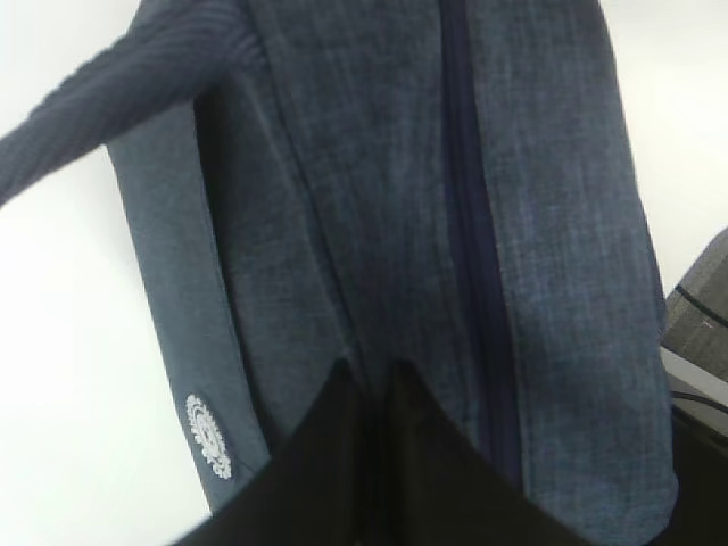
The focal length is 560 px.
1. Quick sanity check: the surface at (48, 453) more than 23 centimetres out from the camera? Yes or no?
Yes.
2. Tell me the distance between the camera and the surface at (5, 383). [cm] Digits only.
30.7
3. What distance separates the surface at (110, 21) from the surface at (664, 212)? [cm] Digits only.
33.7
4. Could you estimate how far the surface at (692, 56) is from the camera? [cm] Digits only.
33.6
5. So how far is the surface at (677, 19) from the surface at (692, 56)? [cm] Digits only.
2.3
